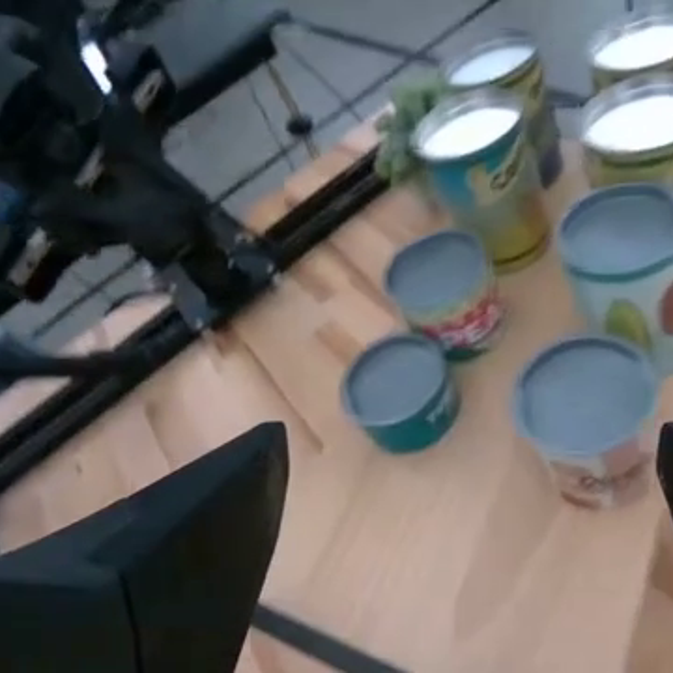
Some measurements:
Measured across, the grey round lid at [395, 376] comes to 6.2 cm.
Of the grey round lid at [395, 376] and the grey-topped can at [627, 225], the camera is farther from the grey round lid.
